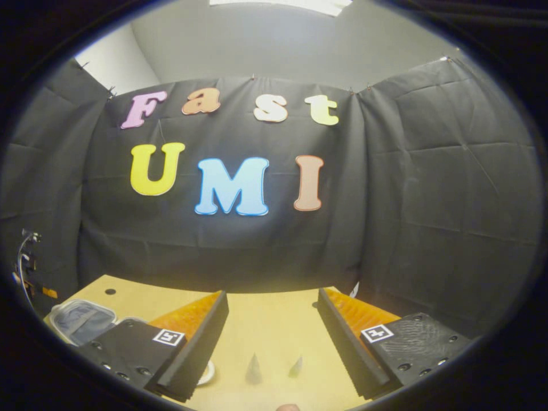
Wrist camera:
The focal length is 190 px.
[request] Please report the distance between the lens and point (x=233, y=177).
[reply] 81.9 cm
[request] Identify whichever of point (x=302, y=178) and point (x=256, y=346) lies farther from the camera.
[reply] point (x=302, y=178)
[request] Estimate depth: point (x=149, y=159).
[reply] 75.4 cm
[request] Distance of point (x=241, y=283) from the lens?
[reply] 81.1 cm
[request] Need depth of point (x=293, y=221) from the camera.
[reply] 86.0 cm
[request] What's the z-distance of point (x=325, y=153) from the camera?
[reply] 89.4 cm
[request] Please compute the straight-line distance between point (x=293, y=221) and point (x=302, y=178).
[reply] 23.8 cm
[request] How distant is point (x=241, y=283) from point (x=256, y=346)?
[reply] 45.9 cm
